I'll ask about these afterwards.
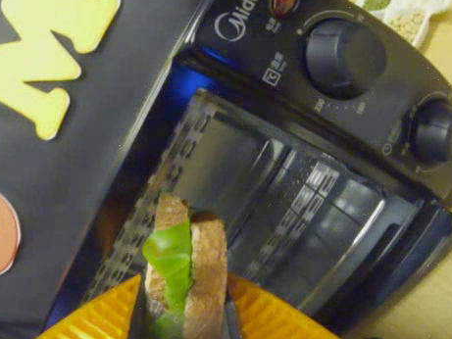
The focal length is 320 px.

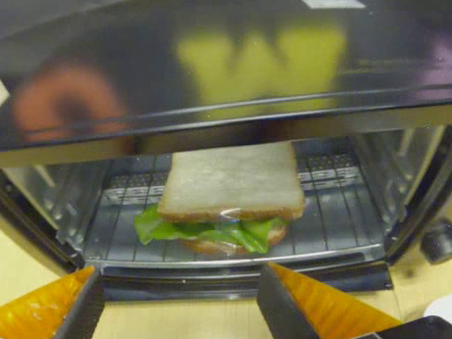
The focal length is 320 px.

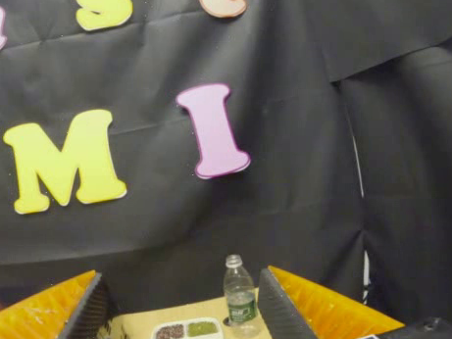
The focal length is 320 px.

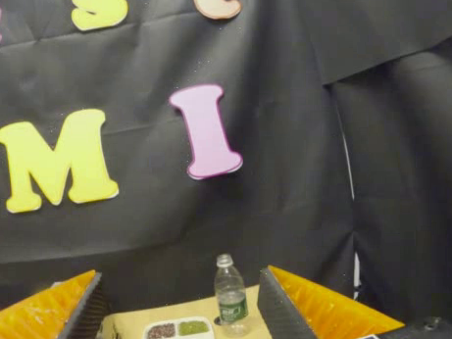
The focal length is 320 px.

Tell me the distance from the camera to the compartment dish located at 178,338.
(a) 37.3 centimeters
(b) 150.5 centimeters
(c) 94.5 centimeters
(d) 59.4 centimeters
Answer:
(d)
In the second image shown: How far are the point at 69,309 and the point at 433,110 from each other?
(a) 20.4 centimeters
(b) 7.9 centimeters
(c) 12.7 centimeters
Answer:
(a)
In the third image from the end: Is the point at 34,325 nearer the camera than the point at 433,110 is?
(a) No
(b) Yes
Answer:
(b)
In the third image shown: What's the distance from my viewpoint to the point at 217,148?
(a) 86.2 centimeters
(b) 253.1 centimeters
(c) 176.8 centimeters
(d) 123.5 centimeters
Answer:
(a)
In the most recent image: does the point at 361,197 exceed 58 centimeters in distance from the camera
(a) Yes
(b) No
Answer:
(a)
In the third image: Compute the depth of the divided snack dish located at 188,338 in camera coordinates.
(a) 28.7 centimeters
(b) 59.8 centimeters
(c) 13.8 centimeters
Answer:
(b)
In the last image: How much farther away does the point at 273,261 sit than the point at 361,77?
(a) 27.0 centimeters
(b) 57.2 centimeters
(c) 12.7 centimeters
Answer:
(c)
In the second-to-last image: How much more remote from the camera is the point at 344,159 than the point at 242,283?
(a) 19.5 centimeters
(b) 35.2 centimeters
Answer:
(b)
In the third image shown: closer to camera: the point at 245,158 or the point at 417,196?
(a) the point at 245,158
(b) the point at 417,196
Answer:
(b)
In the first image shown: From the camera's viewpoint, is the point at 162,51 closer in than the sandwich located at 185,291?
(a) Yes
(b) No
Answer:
(b)
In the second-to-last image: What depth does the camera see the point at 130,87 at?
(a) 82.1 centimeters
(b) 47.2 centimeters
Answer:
(a)
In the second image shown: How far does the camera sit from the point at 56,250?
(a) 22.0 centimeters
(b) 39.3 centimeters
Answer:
(a)
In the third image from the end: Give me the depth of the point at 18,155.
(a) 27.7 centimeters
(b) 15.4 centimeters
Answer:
(b)
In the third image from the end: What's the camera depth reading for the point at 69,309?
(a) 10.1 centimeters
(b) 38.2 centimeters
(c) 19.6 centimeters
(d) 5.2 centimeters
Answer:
(a)
